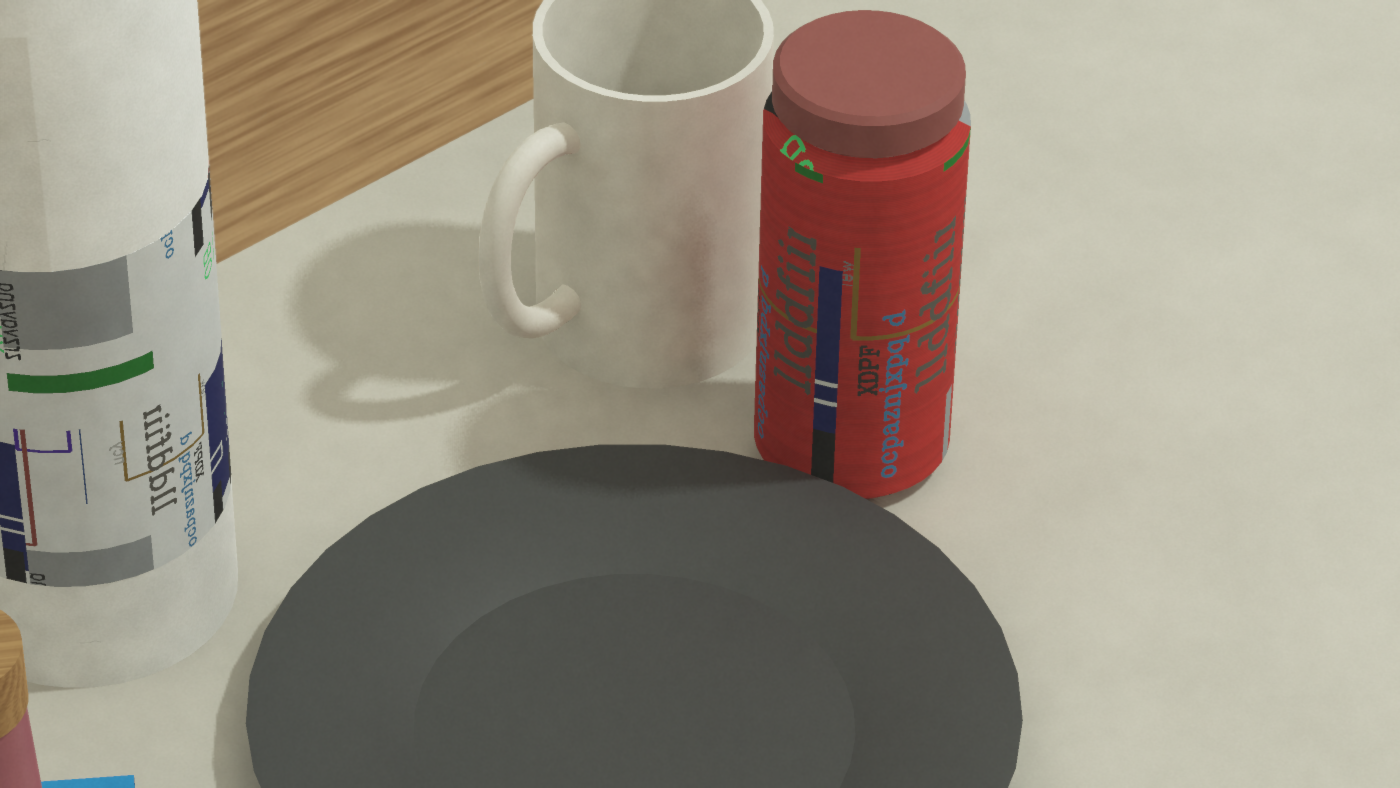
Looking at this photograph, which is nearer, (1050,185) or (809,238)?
(809,238)

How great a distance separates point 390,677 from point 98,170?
19.3 centimetres

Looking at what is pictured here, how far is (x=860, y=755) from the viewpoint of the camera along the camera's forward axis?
1275 millimetres

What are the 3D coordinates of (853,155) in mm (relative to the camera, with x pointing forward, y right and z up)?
(1276, 44, 68)

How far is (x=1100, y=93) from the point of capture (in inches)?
60.09

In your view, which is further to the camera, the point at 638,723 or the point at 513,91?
the point at 513,91

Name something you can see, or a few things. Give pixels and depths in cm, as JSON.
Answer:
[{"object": "jar", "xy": [861, 250], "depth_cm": 129.5}]

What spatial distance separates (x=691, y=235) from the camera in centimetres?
136.7

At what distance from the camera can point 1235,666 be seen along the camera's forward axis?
4.305 feet

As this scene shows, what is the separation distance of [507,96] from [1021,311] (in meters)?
1.180

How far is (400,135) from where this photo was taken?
8.391 feet

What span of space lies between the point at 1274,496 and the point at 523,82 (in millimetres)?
1278

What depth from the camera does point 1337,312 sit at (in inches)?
56.62

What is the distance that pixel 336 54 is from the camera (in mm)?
2616

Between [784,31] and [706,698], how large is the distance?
0.337 meters

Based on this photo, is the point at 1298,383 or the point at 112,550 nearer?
the point at 112,550

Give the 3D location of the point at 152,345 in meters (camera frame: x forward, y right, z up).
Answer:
(1.229, -0.151, 0.013)

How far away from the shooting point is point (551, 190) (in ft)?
4.510
